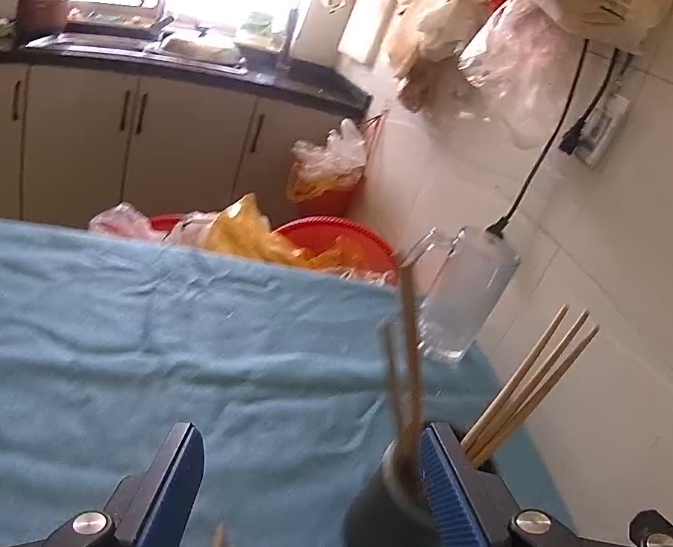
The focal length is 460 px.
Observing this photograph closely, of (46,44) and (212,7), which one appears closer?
(46,44)

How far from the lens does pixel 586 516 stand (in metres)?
0.48

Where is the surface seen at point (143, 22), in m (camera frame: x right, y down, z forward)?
(-0.750, -1.027, 1.528)

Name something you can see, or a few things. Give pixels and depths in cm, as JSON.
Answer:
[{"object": "blue-towelled counter", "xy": [33, 354], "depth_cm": 33.0}]

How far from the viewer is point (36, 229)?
473mm

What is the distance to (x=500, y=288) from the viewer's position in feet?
1.67

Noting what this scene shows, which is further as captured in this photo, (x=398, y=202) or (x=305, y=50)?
(x=305, y=50)

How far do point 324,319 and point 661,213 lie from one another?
17.67 inches

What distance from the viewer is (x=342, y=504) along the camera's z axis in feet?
1.08

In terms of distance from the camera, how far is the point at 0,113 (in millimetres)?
1101

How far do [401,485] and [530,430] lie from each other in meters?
0.45

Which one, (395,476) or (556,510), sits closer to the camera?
(395,476)

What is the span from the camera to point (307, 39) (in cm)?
169.6

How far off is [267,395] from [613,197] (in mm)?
519

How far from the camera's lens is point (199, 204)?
1.47 metres

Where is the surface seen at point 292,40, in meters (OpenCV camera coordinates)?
(-0.163, -0.941, 1.675)

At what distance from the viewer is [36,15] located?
1.22m

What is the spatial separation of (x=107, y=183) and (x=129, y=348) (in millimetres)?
1168
